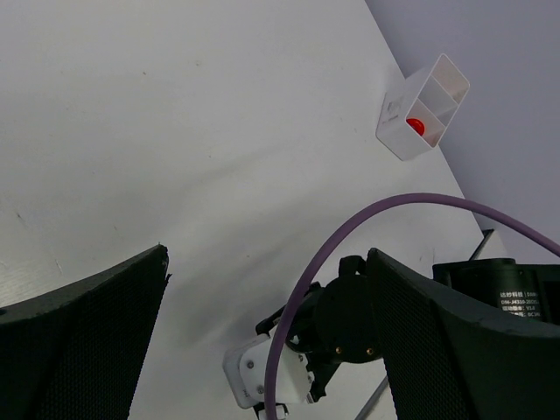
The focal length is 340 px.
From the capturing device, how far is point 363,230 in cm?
59.0

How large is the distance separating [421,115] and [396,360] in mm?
637

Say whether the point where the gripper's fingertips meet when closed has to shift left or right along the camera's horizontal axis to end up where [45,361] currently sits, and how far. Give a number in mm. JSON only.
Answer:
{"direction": "left", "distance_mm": 43}

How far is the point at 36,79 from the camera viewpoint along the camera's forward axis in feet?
1.186

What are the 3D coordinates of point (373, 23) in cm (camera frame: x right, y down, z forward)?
(21.9, -43.8, 78.7)

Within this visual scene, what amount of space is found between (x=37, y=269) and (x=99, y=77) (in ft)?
0.750

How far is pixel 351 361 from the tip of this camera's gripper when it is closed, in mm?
116

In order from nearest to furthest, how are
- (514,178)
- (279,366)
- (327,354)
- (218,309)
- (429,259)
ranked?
(327,354), (279,366), (218,309), (429,259), (514,178)

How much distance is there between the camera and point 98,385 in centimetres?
9.3

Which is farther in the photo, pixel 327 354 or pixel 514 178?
pixel 514 178

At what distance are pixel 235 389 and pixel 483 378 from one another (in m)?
0.223

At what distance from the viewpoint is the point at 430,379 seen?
8.7 centimetres

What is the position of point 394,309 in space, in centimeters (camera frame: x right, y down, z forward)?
(3.8, 3.2, 11.3)

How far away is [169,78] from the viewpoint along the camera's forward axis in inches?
17.78

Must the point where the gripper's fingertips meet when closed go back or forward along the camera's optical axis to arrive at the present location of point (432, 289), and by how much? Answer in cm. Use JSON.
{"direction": "back", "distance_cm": 5.1}

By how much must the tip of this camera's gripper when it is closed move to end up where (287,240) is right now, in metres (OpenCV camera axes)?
(0.018, 0.022, 0.344)

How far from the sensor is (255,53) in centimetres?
55.1

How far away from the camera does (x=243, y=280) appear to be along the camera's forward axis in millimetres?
439

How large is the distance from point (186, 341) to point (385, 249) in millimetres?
380

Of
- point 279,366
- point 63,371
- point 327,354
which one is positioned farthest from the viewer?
point 279,366

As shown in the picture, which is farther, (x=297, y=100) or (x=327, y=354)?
(x=297, y=100)

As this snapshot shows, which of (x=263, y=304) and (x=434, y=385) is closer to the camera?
(x=434, y=385)

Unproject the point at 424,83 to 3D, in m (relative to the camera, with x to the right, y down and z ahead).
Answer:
(0.271, -0.239, 0.630)

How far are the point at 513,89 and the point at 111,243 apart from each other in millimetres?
805

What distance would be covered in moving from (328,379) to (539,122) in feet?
2.345

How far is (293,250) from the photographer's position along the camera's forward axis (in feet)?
1.625

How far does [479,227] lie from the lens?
2.875ft
